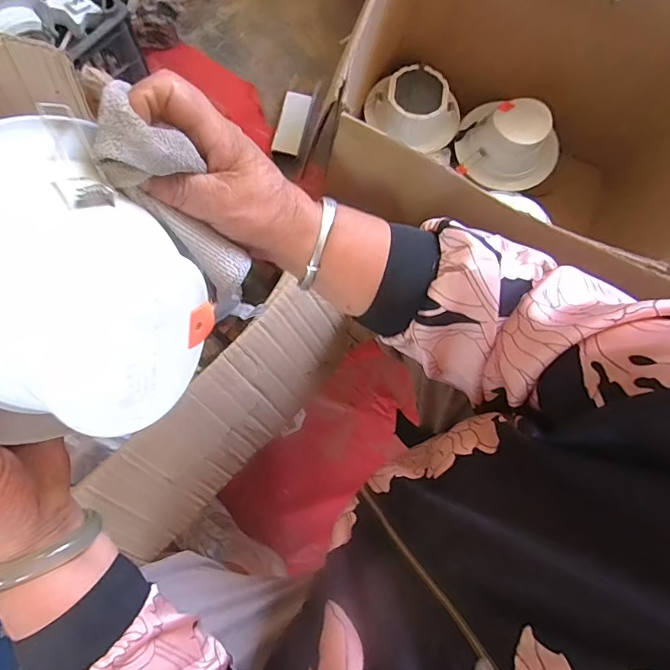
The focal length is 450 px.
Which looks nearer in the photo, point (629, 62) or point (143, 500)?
point (143, 500)

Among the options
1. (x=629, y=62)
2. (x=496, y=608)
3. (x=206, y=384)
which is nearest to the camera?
(x=496, y=608)

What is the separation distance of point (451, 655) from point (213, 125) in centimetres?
28.8

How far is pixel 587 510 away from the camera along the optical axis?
0.204 m

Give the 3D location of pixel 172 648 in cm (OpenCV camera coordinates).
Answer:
(-10.5, 20.1, 28.3)

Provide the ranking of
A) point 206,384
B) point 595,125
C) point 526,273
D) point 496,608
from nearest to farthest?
1. point 496,608
2. point 526,273
3. point 206,384
4. point 595,125

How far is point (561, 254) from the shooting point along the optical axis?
52.8 cm

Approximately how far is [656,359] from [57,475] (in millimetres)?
337

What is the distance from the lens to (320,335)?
53.6 centimetres

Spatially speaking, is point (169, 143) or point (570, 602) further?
point (169, 143)

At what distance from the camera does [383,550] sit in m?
0.295

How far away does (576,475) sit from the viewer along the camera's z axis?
218mm

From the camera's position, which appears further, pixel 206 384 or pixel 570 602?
pixel 206 384

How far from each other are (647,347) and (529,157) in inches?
29.07

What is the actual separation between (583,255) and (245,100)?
2.411ft

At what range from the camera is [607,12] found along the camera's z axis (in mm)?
778

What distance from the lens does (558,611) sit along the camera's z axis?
0.185 m

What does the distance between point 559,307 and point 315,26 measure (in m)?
0.977

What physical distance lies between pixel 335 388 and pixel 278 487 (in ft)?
0.656

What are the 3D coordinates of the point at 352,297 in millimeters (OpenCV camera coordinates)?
(10, -27, 322)

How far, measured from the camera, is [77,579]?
0.263m

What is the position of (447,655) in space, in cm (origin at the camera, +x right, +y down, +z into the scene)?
(5.0, 14.6, 21.3)

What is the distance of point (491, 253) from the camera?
29.8cm
